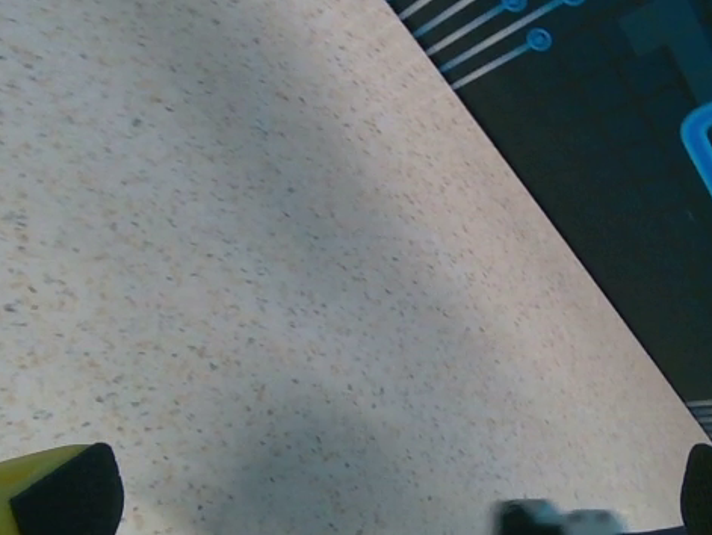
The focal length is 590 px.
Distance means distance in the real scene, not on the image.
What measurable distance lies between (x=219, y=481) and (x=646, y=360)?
0.535 meters

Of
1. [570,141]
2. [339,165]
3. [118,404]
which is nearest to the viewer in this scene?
[118,404]

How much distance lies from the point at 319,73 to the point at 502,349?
255 millimetres

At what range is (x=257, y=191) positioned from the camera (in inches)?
13.60

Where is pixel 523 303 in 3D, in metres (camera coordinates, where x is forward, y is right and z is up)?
(0.506, 0.147, -0.031)

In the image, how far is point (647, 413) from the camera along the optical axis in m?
0.625

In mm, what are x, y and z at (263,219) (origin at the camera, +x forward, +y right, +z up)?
(345, -53, 28)

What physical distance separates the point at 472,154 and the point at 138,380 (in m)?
0.336

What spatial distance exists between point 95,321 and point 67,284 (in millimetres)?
20

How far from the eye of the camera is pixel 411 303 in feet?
1.351

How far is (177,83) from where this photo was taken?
1.068 ft

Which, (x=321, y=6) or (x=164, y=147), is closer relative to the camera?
(x=164, y=147)

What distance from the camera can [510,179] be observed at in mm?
536

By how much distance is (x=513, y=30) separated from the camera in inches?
17.70

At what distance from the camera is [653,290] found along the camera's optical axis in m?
0.588

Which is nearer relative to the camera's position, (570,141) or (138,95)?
(138,95)

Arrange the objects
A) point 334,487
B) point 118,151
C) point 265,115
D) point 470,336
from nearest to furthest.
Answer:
point 118,151 < point 334,487 < point 265,115 < point 470,336

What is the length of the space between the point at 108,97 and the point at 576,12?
1.076ft

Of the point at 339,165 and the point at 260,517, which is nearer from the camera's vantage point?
the point at 260,517

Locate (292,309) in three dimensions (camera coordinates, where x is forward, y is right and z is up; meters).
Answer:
(0.344, -0.036, -0.024)

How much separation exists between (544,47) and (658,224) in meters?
0.203

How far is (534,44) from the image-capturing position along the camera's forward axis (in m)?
0.450

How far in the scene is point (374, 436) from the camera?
0.365 meters
